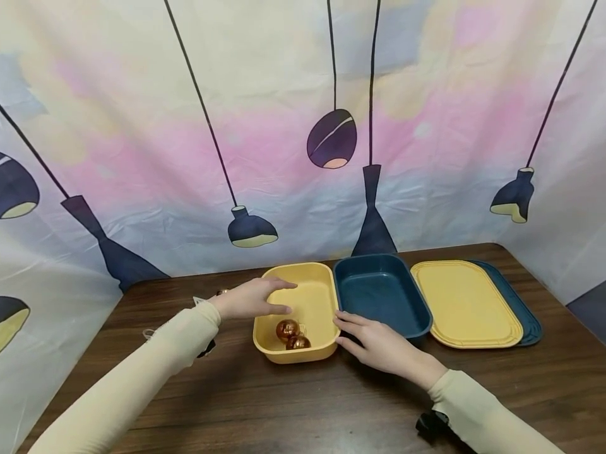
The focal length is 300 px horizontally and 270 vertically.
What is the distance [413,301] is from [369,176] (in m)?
0.308

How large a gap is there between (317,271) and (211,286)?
32.0 cm

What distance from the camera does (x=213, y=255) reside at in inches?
29.87

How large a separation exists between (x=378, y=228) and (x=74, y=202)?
25.49 inches

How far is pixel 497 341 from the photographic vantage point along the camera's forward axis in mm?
520

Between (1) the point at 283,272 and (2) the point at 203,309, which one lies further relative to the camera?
(1) the point at 283,272

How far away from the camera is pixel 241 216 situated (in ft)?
2.178

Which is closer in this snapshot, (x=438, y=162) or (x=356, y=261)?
(x=438, y=162)

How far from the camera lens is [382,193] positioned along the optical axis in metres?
0.664

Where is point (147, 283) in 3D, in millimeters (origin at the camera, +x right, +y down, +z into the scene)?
(-427, 173, 831)

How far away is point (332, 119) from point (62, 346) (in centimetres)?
70.7

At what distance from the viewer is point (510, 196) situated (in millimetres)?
650

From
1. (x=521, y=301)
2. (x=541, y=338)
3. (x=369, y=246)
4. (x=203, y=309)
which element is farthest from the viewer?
(x=369, y=246)

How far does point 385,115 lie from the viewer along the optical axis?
551 mm

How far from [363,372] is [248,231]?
0.402 meters

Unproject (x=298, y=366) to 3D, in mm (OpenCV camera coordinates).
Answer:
(-9, 288, 553)

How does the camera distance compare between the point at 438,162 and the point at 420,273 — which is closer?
the point at 438,162

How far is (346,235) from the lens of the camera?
2.403ft

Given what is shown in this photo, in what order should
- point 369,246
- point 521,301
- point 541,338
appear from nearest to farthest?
point 541,338 < point 521,301 < point 369,246

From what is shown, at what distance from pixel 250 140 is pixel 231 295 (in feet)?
0.994

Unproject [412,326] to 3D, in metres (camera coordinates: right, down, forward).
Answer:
(0.215, 0.218, 0.578)

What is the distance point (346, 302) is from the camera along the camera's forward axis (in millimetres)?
673

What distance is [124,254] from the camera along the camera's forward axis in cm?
72.0
